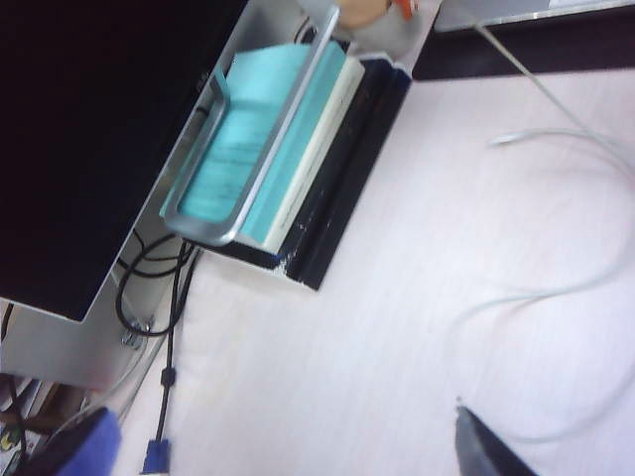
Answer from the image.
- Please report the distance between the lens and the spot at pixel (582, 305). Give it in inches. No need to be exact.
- 14 in
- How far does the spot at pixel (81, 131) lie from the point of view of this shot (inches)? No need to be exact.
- 16 in
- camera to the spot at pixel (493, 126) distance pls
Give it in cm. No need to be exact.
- 47 cm
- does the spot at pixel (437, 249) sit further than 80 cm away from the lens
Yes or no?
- no
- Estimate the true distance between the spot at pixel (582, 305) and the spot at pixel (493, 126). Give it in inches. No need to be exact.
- 8 in
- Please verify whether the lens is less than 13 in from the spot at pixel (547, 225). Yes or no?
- no
